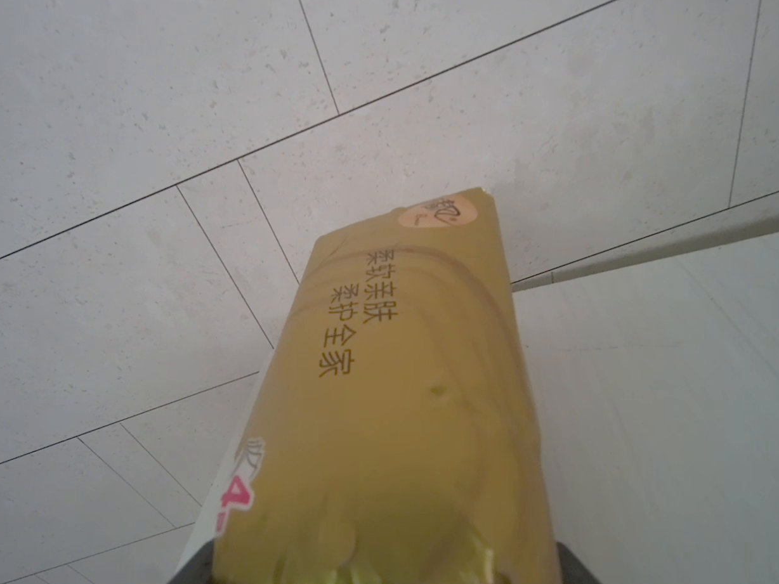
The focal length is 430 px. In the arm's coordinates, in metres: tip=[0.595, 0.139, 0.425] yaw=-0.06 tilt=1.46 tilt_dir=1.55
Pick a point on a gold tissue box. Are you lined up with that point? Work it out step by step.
Gold tissue box: pixel (410, 415)
Spot straight below the gripper: (383, 559)
Gap right in the picture ≈ 0.015 m
Gap up in the picture ≈ 0.015 m
Picture right, in the arm's axes = (cos(yaw), sin(yaw)) = (cos(-0.06), sin(-0.06)) = (0.998, -0.060)
Picture up, in the arm's axes = (-sin(yaw), cos(yaw)) = (0.060, 0.998)
Move = gap right * picture right + gap up * picture up = 0.015 * (0.998, -0.060) + 0.015 * (0.060, 0.998) = (0.016, 0.014) m
New position = tip + move = (0.595, 0.139) + (0.016, 0.014) = (0.611, 0.153) m
Distance to move = sqrt(0.016^2 + 0.014^2) = 0.021 m
Lined up (within 0.02 m)? 0.021 >= 0.02, so no
